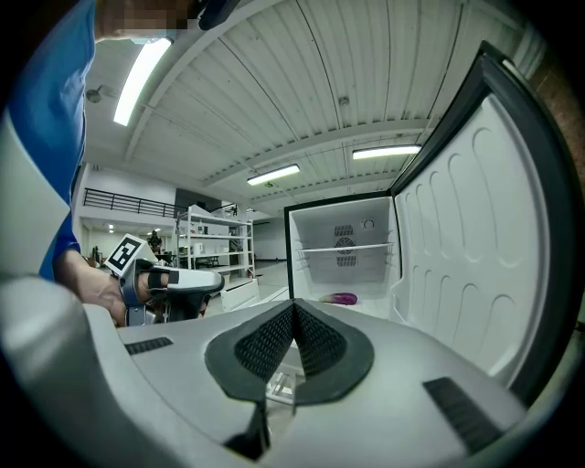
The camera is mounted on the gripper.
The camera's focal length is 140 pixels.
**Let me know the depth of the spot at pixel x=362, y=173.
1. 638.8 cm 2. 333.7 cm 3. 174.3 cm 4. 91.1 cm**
2

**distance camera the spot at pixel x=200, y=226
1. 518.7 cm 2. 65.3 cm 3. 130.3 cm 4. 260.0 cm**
4

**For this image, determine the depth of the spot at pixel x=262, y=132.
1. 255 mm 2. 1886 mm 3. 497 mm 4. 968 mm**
2

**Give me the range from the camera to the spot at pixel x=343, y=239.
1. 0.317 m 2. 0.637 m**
2

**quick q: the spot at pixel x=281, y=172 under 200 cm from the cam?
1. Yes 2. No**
2

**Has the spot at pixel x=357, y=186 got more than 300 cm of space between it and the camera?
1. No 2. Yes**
2

